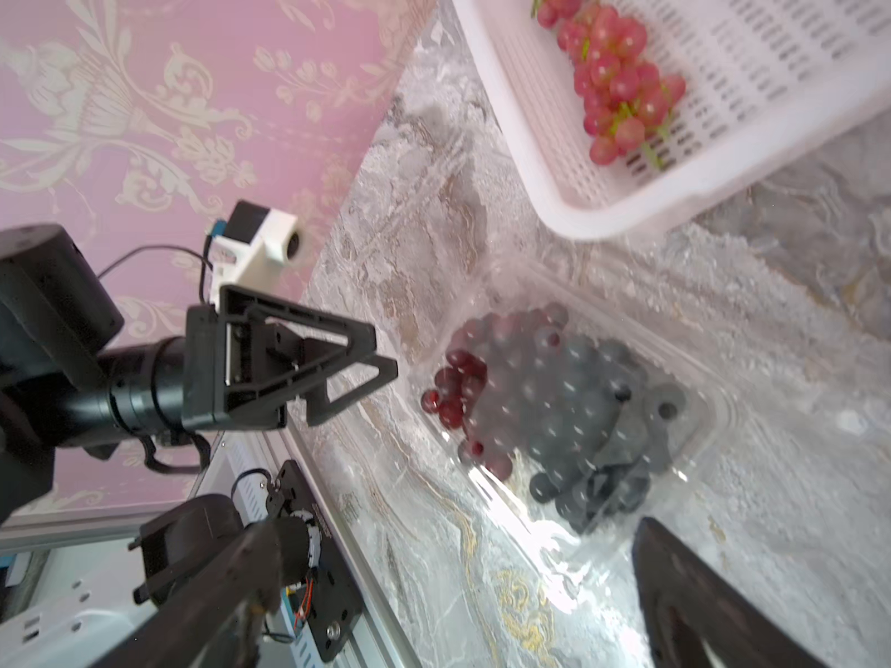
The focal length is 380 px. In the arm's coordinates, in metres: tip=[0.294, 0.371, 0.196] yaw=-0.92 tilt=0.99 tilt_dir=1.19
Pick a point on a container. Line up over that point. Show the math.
Container: at (584, 432)
Spot straight below the gripper: (617, 503)
Offset right in the picture ≈ -0.006 m
Offset up in the picture ≈ 0.033 m
Picture right, in the arm's axes = (cos(yaw), sin(yaw)) = (cos(-0.92), sin(-0.92)) = (0.606, -0.796)
Picture up, in the arm's axes = (-sin(yaw), cos(yaw)) = (0.796, 0.606)
Move = offset right × picture right + offset up × picture up = -0.006 × (0.606, -0.796) + 0.033 × (0.796, 0.606) = (0.023, 0.025) m
Target = tip + move = (0.294, 0.371) + (0.023, 0.025) = (0.317, 0.396) m
Length of the move = √(0.023² + 0.025²) = 0.034 m
Lined up before moving (within 0.02 m)? 0.034 ≥ 0.02, so no
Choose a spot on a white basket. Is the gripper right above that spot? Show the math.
White basket: at (792, 68)
Spot straight below the gripper: (617, 503)
Offset right in the picture ≈ 0.125 m
Offset up in the picture ≈ 0.229 m
Picture right, in the arm's axes = (cos(yaw), sin(yaw)) = (cos(-0.92), sin(-0.92)) = (0.606, -0.796)
Picture up, in the arm's axes = (-sin(yaw), cos(yaw)) = (0.796, 0.606)
Move = offset right × picture right + offset up × picture up = 0.125 × (0.606, -0.796) + 0.229 × (0.796, 0.606) = (0.258, 0.039) m
Target = tip + move = (0.294, 0.371) + (0.258, 0.039) = (0.552, 0.410) m
Length of the move = √(0.258² + 0.039²) = 0.261 m
Lined up (within 0.02 m)? 0.261 ≥ 0.02, so no
